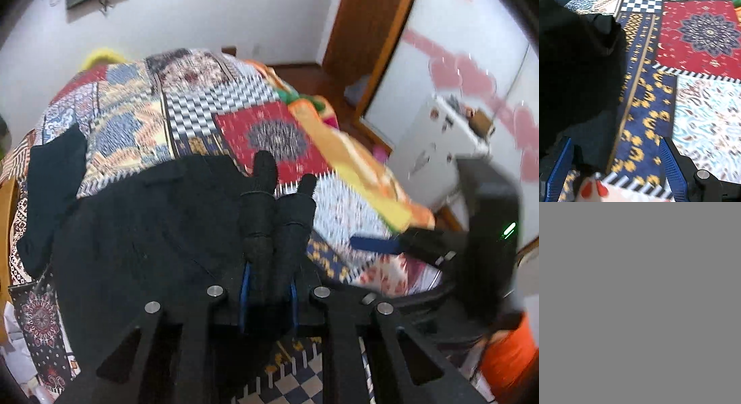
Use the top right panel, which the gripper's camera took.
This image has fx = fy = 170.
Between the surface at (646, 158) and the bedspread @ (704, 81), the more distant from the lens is the bedspread @ (704, 81).
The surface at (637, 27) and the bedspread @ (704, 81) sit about 16 cm from each other.
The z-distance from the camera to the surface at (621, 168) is 14 cm.
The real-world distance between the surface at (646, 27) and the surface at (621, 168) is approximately 25 cm.
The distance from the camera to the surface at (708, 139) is 17 cm.
